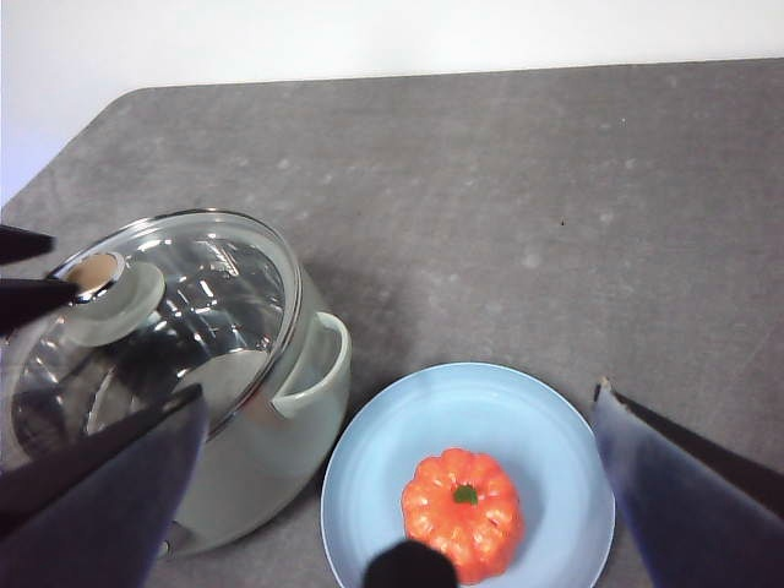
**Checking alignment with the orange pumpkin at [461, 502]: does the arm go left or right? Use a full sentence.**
The side of the gripper that the orange pumpkin at [461, 502] is on is the right.

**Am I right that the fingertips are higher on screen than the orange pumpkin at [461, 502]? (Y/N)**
Y.

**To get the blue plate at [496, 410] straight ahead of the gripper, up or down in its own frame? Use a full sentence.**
For pointing at the blue plate at [496, 410], the required vertical shift in the end effector's frame is down.

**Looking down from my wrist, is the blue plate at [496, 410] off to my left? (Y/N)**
N.

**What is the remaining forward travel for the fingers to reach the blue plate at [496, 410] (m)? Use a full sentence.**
Moving straight along its axis, the tool tip reaches the level of the blue plate at [496, 410] after 0.251 m.

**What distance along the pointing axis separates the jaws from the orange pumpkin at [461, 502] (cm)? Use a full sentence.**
The along-axis distance from the fingertips to the orange pumpkin at [461, 502] works out to 15.4 cm.

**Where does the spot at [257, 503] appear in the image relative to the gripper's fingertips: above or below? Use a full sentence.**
In the image, the spot at [257, 503] is below the gripper's fingertips.

